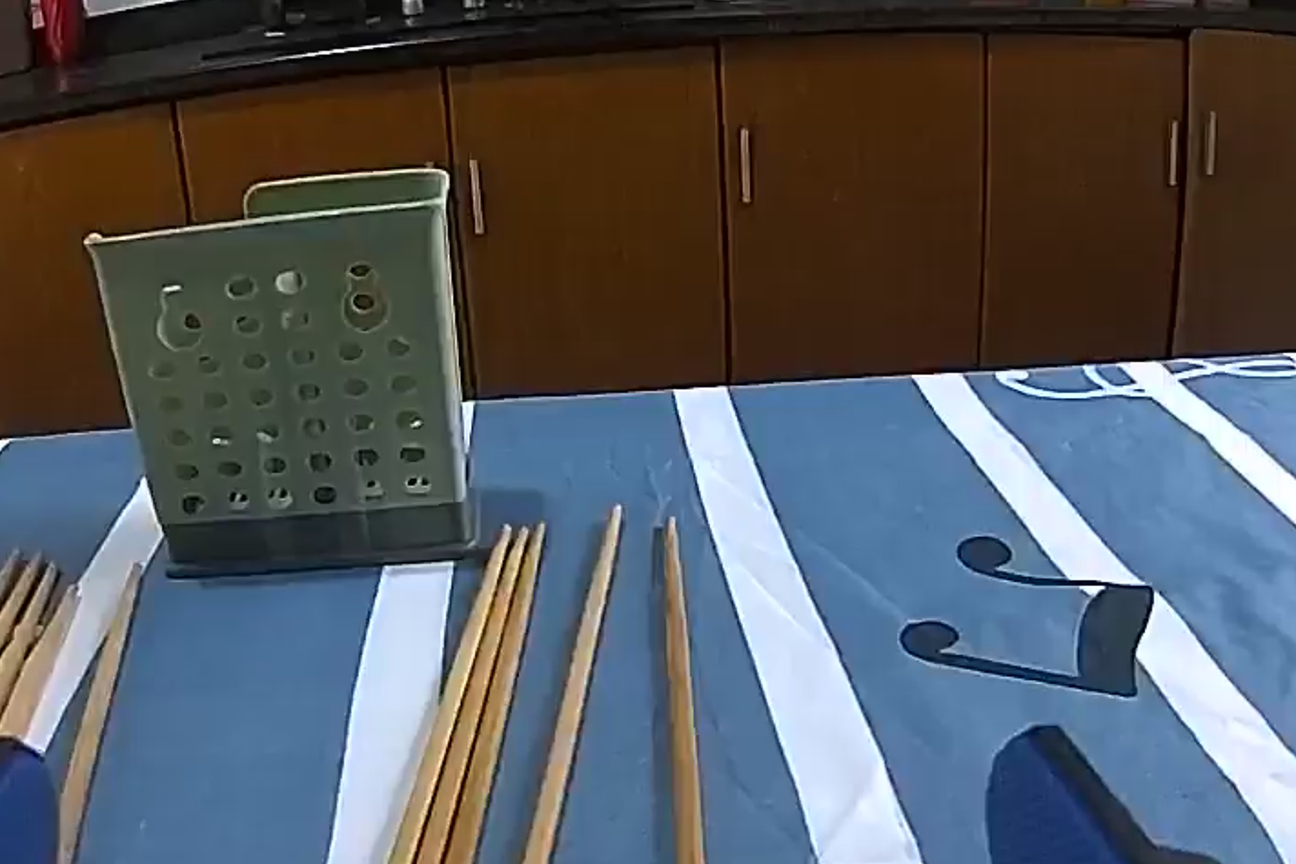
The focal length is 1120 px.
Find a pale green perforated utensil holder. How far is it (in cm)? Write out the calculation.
Position in the image: (284, 346)
Endpoints: (123, 388), (457, 361)
Size in the image = sqrt((457 - 123)^2 + (388 - 361)^2) = 335 px
True size: about 12.8 cm
Distance = focal length * true size / size in the image = 1120 * 12.8 / 335 = 42.8 cm
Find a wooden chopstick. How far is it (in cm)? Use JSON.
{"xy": [579, 675], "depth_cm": 35.4}
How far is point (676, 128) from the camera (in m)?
1.50
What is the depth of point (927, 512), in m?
0.44
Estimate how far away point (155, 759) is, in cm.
33.0
